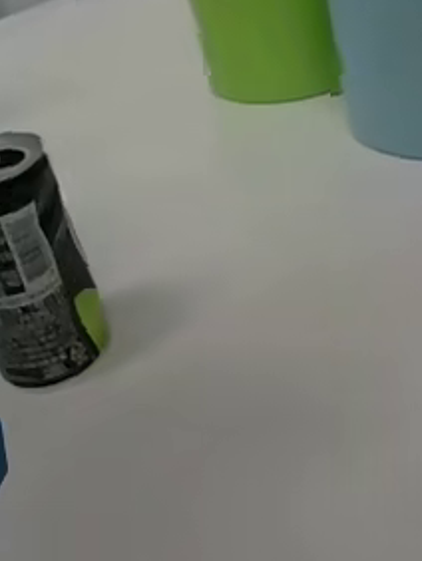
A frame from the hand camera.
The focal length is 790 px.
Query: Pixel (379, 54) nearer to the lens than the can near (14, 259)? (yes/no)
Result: no
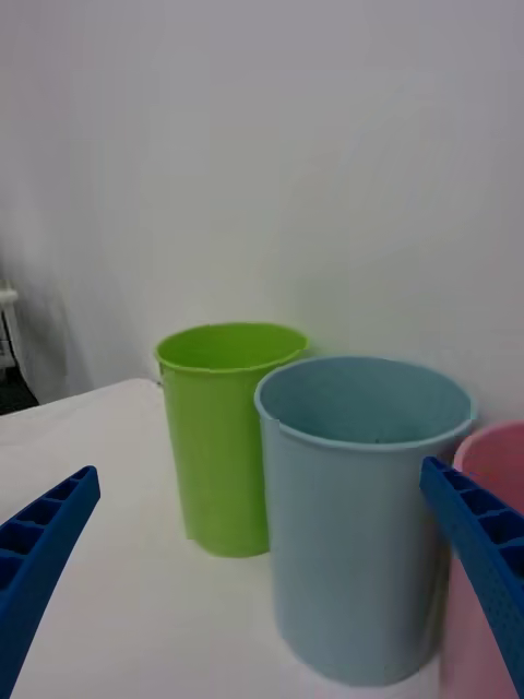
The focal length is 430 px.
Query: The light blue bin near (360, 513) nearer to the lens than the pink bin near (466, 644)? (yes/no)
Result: no
